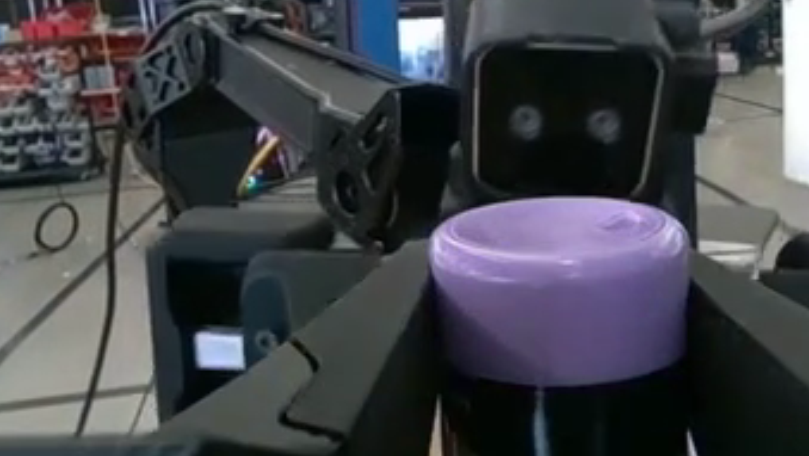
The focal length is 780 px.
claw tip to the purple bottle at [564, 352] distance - 2.2 cm
